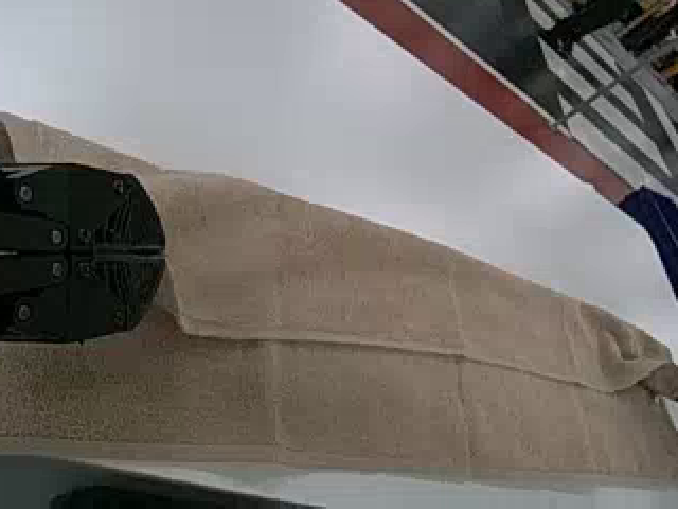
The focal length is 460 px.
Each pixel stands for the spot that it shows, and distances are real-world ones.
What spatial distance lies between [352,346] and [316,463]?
0.094m

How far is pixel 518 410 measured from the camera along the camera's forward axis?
0.450 m

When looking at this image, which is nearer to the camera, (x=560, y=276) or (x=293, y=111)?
(x=293, y=111)

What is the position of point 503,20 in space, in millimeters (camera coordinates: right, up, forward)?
(1450, 2075, 4097)

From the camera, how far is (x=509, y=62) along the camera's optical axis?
12.035ft

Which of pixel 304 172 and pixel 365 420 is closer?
pixel 365 420

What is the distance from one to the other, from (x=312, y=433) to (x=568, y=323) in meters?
0.400

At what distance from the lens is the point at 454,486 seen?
1.193 ft

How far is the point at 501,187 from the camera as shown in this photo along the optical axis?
65.1cm

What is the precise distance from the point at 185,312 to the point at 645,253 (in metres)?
0.911

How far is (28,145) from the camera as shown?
27.3 cm

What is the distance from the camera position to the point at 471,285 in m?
0.483

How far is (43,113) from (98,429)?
207 mm

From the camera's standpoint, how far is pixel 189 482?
0.251 meters

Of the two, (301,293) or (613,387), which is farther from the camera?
(613,387)

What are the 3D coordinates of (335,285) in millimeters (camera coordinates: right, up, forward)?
(-3, -26, 382)

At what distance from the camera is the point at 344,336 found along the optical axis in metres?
0.364

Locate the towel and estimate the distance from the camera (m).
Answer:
[367, 276], 0.404 m
